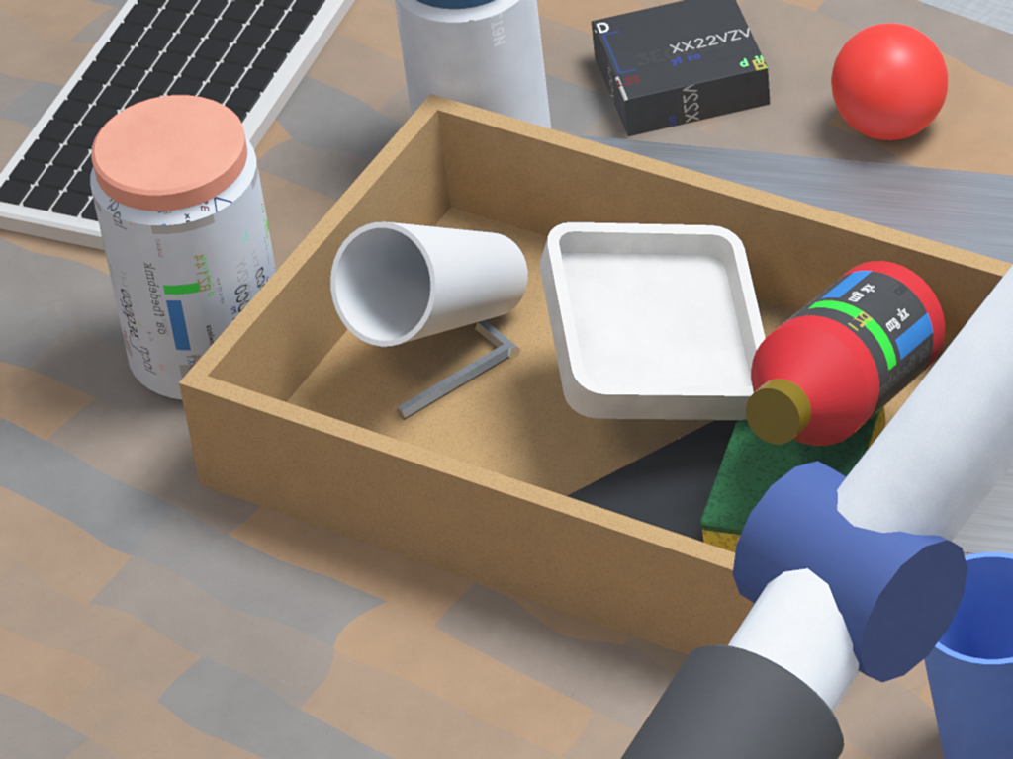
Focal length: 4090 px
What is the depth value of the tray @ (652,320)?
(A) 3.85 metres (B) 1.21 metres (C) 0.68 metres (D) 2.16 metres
D

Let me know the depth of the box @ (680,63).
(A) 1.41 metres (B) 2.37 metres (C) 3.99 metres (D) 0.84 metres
B

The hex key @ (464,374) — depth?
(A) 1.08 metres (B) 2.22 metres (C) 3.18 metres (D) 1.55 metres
B

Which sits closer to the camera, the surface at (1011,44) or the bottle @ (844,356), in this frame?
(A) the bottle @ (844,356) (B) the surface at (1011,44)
A

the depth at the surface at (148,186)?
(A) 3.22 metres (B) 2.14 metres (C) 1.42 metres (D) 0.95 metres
B

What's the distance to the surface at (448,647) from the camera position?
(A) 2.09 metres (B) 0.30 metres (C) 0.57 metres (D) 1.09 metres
A

